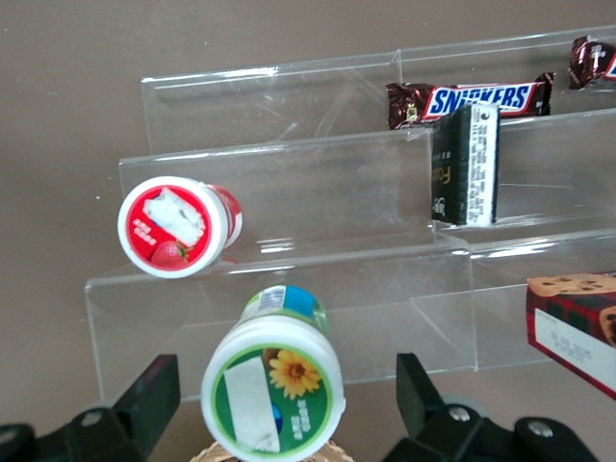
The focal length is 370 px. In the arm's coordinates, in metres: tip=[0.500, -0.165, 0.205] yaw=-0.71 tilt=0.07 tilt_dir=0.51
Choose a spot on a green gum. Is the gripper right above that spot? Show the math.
Green gum: pixel (274, 398)
Spot straight below the gripper: (289, 358)
Offset right in the picture ≈ -0.004 m
Offset up in the picture ≈ -0.007 m
Picture right, in the arm's axes = (cos(yaw), sin(yaw)) = (cos(-0.71), sin(-0.71)) = (0.758, -0.652)
Picture up, in the arm's axes = (-sin(yaw), cos(yaw)) = (0.652, 0.758)
Move = offset right × picture right + offset up × picture up = -0.004 × (0.758, -0.652) + (-0.007) × (0.652, 0.758) = (-0.008, -0.003) m
New position = tip + move = (0.500, -0.165) + (-0.008, -0.003) = (0.492, -0.168) m
Length of the move = √((-0.008)² + (-0.003)²) = 0.009 m
Lined up (within 0.02 m)? 0.009 < 0.02, so yes
